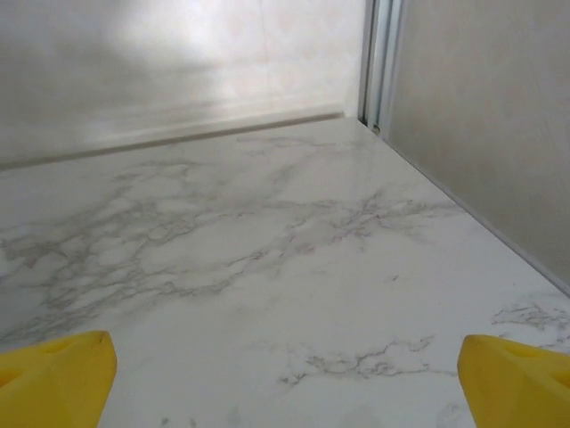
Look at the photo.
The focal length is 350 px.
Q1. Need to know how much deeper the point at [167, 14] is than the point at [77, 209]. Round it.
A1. Approx. 2 inches.

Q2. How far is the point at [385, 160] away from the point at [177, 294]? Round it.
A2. Approx. 10 inches.

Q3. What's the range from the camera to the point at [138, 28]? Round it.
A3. Approx. 15 inches.

